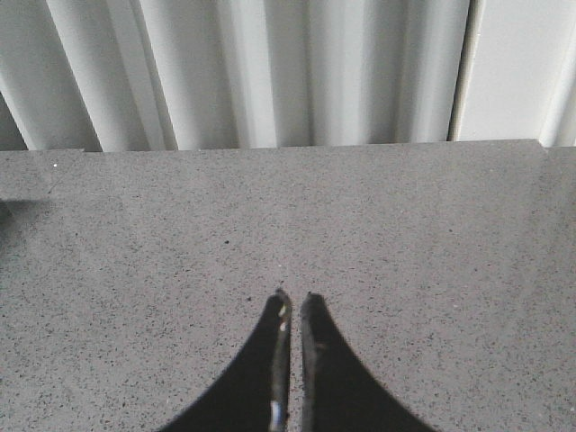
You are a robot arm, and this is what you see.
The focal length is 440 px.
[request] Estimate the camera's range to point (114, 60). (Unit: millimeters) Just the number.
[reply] 636
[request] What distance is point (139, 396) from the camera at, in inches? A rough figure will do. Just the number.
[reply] 14
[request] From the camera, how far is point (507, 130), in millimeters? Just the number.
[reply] 628
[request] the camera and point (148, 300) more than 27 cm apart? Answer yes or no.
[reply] Yes.
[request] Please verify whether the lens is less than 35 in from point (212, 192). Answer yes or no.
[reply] Yes.
